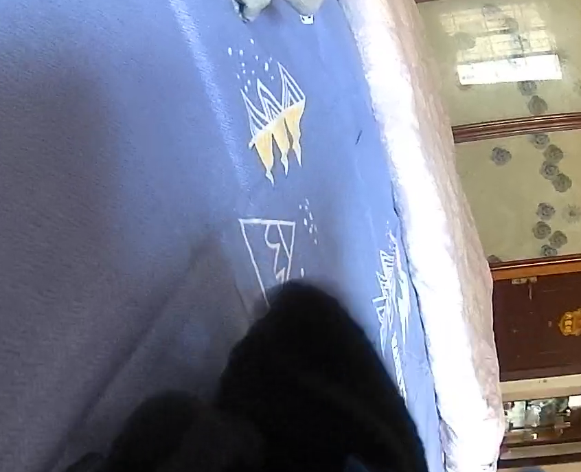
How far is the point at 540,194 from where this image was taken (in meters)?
2.168

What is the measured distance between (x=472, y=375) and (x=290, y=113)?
2.805ft

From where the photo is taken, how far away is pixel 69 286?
5.92 inches

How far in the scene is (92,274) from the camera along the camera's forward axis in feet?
0.532

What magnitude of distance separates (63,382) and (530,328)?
2.911m

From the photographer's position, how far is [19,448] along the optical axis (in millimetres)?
116

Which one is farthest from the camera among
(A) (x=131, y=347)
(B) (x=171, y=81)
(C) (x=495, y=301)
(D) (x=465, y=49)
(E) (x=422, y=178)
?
(C) (x=495, y=301)

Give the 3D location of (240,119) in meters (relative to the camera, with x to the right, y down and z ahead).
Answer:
(-0.029, -0.072, 0.308)

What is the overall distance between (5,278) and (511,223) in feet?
7.880

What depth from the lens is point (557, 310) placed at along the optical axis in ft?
8.320

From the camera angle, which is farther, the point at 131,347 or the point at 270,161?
the point at 270,161

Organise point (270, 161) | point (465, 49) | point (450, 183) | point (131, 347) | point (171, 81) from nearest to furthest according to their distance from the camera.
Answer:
1. point (131, 347)
2. point (171, 81)
3. point (270, 161)
4. point (450, 183)
5. point (465, 49)

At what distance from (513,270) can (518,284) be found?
216mm

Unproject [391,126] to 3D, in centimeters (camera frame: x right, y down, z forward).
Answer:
(17.9, -19.6, 88.1)

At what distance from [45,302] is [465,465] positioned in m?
1.233

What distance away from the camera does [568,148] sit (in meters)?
2.052

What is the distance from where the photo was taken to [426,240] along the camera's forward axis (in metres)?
0.947

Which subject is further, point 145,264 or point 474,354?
point 474,354

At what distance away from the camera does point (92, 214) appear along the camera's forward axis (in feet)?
0.551

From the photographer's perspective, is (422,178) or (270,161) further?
(422,178)

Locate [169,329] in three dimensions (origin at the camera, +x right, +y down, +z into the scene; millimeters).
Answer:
(-48, 37, 197)

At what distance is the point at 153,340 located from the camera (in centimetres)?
18.5

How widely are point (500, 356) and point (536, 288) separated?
0.530 metres
